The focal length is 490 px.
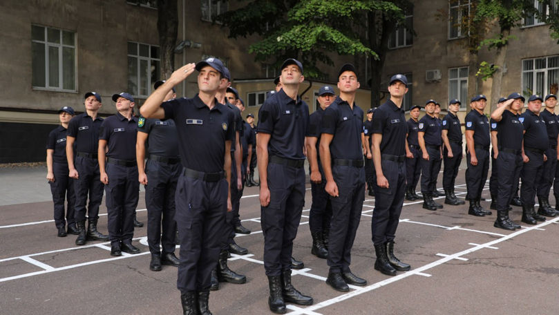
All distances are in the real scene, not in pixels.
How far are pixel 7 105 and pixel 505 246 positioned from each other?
745 inches

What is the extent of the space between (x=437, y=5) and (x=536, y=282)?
94.2 feet

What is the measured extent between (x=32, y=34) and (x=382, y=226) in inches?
754

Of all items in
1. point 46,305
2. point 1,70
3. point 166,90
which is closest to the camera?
point 166,90

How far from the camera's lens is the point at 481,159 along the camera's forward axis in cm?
959

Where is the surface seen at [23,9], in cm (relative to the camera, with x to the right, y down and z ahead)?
(-1019, -591, 1944)

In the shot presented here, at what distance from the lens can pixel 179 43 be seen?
81.5ft

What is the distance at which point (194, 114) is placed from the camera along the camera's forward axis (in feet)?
13.1

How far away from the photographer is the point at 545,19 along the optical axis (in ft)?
71.1

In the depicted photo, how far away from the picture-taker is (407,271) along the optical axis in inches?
222

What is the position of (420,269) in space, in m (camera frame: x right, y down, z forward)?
(1.66, 1.31, 5.74)

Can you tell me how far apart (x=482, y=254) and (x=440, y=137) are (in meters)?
5.37

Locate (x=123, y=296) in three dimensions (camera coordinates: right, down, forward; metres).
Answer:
(-1.51, 1.34, 4.71)

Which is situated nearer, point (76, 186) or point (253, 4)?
point (76, 186)

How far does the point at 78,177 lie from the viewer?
283 inches

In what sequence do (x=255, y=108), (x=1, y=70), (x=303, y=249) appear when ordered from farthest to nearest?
(x=255, y=108)
(x=1, y=70)
(x=303, y=249)

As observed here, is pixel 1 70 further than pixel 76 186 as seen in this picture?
Yes

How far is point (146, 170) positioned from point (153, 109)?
2238 mm

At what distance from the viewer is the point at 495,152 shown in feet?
29.2

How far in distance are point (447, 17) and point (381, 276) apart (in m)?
26.9

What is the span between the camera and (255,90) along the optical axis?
25.5 metres

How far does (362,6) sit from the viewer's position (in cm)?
2041

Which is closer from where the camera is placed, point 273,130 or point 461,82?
point 273,130
